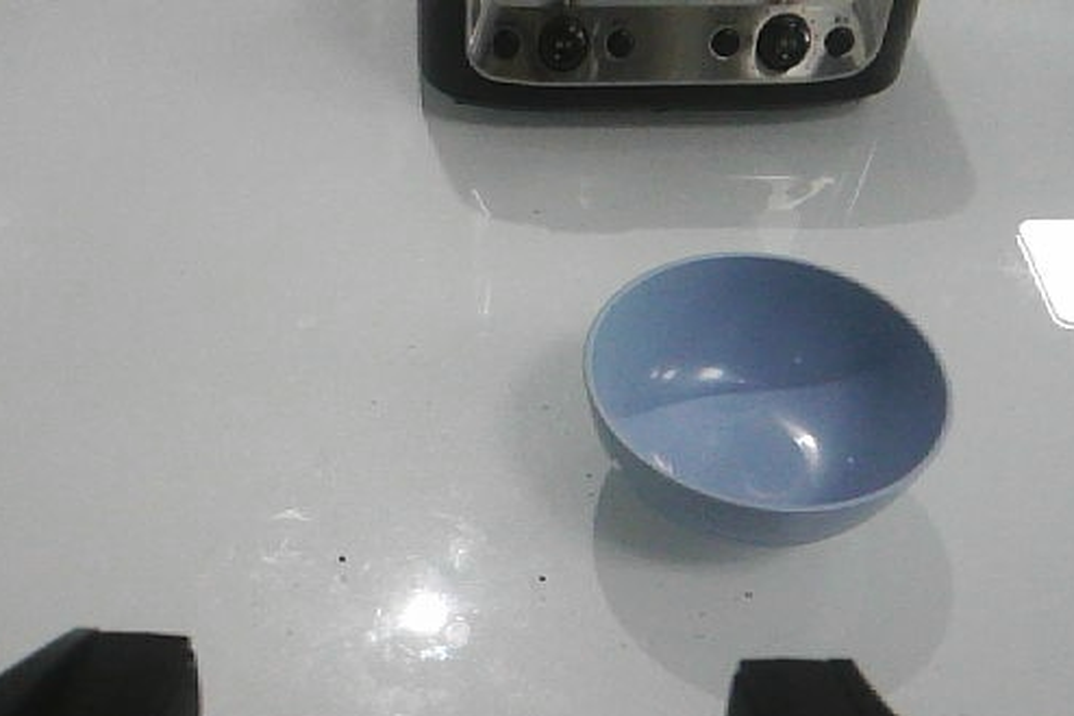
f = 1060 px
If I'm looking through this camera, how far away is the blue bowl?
About 0.459 meters
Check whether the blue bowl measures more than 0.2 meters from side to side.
No
